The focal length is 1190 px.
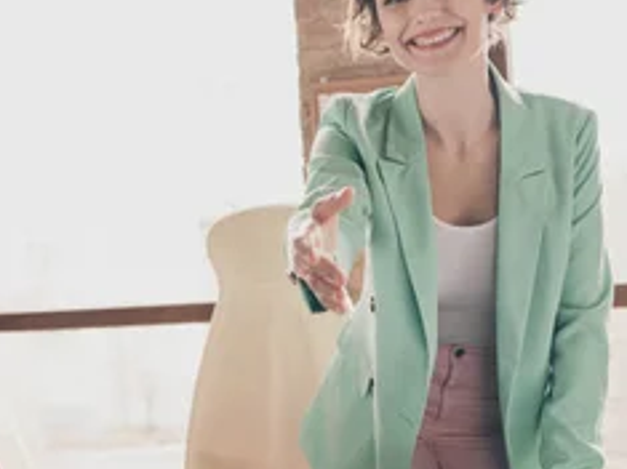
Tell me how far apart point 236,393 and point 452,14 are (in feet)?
2.58

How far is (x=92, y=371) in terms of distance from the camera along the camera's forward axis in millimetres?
4132

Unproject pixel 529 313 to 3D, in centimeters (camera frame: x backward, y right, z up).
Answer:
(-185, 34, -12)

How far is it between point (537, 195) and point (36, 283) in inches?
106

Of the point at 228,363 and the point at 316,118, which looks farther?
the point at 316,118

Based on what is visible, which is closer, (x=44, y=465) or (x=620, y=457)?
(x=620, y=457)

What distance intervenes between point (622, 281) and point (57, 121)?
2011mm

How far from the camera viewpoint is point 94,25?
4103 millimetres

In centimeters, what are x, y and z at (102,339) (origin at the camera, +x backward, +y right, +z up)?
(-411, -73, -36)

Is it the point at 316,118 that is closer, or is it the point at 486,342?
the point at 486,342

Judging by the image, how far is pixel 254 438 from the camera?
7.08 ft

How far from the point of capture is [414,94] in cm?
202

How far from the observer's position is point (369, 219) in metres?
1.96

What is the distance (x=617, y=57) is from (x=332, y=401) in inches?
75.5

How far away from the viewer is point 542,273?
6.11 feet

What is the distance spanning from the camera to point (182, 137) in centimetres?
398

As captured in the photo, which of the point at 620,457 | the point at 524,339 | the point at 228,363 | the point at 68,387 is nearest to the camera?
the point at 524,339

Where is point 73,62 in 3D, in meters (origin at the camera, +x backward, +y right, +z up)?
(-4.15, -0.84, 0.60)

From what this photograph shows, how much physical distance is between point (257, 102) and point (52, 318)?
1.07 metres

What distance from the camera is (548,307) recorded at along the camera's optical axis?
6.06 feet

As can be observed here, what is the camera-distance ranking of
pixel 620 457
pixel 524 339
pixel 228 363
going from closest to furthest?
pixel 524 339 < pixel 228 363 < pixel 620 457

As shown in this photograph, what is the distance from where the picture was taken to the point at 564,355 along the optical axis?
6.09 feet

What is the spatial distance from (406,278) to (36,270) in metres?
2.59
